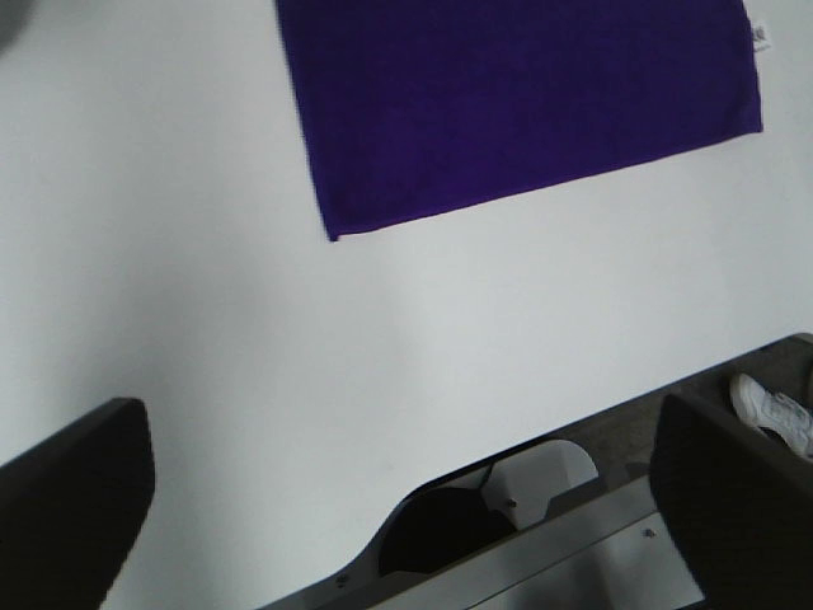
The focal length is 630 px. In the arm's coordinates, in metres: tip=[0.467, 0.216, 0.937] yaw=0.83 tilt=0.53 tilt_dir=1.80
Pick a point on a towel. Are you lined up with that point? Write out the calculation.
Towel: at (521, 103)
Going straight down, the gripper lands at: (271, 367)
Offset right in the image ≈ 0.135 m
Offset up in the image ≈ 0.146 m
Image right, in the arm's axes = (cos(yaw), sin(yaw)) = (cos(0.83), sin(0.83)) = (0.675, 0.738)
Image up, in the arm's axes = (-sin(yaw), cos(yaw)) = (-0.738, 0.675)
Move = offset right * image right + offset up * image up = 0.135 * (0.675, 0.738) + 0.146 * (-0.738, 0.675) = (-0.017, 0.198) m
New position = tip + move = (0.467, 0.216) + (-0.017, 0.198) = (0.450, 0.414) m
Length of the move = sqrt((-0.017)^2 + 0.198^2) = 0.199 m
Lined up (within 0.02 m)? 0.199 >= 0.02, so no
